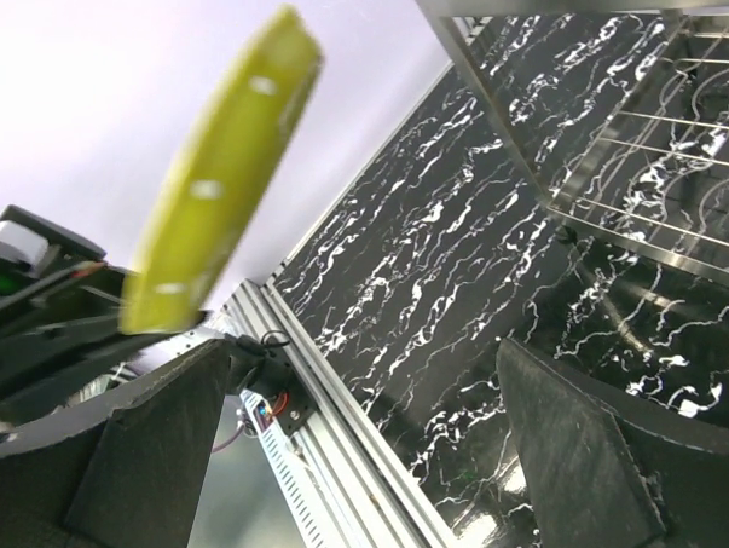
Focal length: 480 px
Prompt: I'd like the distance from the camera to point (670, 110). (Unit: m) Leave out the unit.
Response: 0.586

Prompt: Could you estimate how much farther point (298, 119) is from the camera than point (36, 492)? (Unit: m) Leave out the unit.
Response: 0.143

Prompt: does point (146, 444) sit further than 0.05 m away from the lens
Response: Yes.

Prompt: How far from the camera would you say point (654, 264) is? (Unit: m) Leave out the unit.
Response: 0.508

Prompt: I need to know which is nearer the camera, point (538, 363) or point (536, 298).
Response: point (538, 363)

